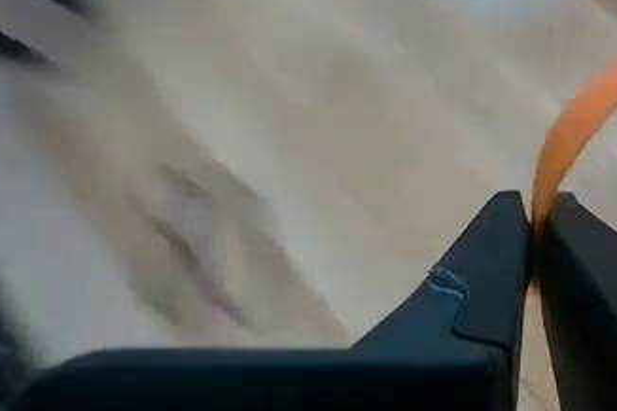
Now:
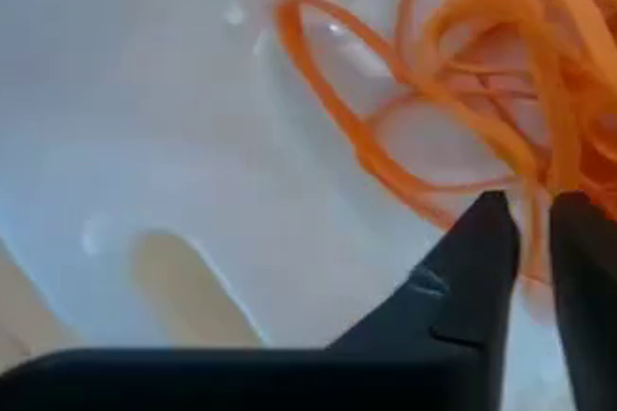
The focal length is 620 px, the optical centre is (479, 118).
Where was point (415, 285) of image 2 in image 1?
on the gripper
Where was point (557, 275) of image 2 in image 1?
on the gripper
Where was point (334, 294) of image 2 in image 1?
out of view
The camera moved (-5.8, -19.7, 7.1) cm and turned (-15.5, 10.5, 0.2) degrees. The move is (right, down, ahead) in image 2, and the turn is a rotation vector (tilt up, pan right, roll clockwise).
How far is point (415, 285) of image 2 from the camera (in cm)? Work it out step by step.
Match in image 1: it moves with the camera, so can't triangulate
Depth by eye ≈ 7.1 cm
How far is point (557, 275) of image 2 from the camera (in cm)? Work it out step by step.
Match in image 1: it moves with the camera, so can't triangulate
Depth by eye ≈ 9.6 cm
